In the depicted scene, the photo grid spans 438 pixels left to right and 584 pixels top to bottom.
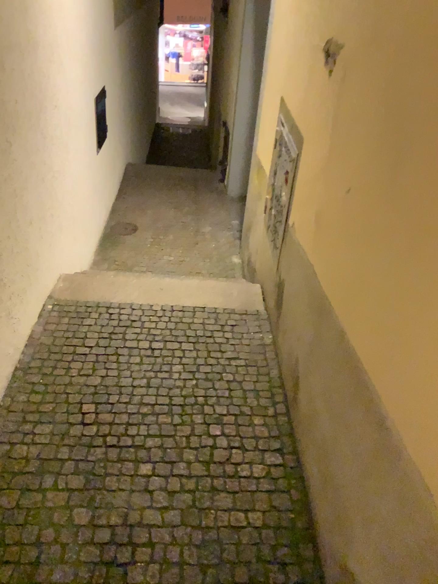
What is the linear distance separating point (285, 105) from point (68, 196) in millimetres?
1625

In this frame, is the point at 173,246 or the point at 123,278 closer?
the point at 123,278

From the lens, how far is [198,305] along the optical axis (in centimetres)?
312

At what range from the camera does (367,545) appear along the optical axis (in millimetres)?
1290

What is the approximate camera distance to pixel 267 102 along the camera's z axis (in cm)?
357

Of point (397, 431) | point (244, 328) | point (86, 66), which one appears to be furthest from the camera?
point (86, 66)

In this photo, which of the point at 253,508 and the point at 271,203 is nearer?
the point at 253,508

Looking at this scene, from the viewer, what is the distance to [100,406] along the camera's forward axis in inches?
89.6

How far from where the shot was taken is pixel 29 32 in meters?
2.36

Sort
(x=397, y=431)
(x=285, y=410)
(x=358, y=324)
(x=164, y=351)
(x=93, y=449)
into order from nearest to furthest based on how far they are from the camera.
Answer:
1. (x=397, y=431)
2. (x=358, y=324)
3. (x=93, y=449)
4. (x=285, y=410)
5. (x=164, y=351)

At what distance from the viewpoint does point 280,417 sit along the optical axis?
7.58 feet

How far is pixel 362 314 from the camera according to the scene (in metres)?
1.43

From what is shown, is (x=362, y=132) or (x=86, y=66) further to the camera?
(x=86, y=66)

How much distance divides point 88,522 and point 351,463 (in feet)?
3.26

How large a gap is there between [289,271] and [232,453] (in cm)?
94

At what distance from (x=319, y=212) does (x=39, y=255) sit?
160 cm

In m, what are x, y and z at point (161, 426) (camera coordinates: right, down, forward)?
(-0.26, 0.65, 2.20)

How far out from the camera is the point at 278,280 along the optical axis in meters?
2.79

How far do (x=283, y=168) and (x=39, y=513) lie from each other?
6.93 ft

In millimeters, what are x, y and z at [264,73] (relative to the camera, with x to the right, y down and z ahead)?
(358, -1636, 3701)

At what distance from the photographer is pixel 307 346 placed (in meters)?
2.04

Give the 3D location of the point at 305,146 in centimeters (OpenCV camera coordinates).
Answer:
(41, -65, 225)

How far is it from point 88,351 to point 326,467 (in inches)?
57.0
